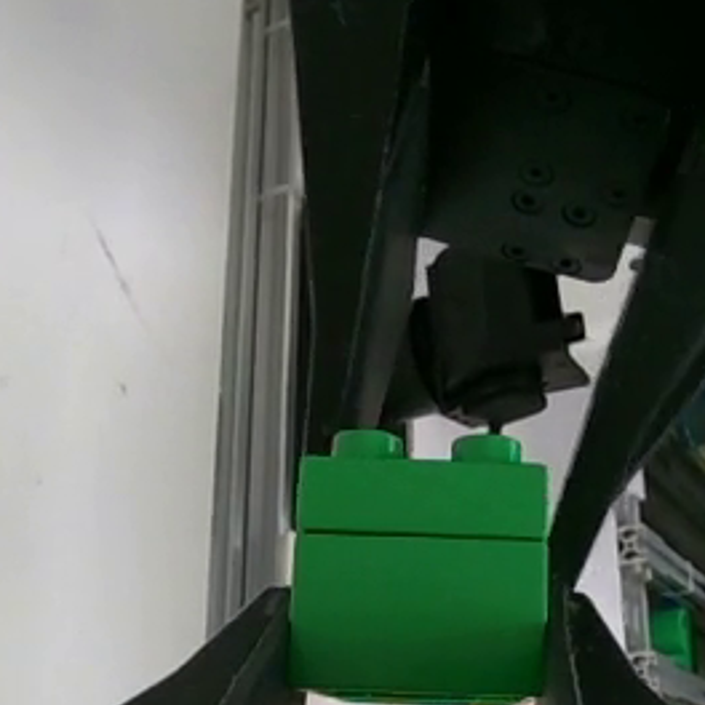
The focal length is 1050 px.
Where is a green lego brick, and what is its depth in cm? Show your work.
Location: (361, 492)
Edges: (300, 481), (546, 489)
Size in pixels = √((546 - 300)² + (489 - 481)²) = 246 px
Actual size ≈ 3.2 cm
Depth = focal length × actual size / size in pixels = 1050 × 3.2 / 246 = 13.7 cm
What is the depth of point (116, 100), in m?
0.47
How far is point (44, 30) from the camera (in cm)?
44.0
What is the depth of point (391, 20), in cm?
14.3
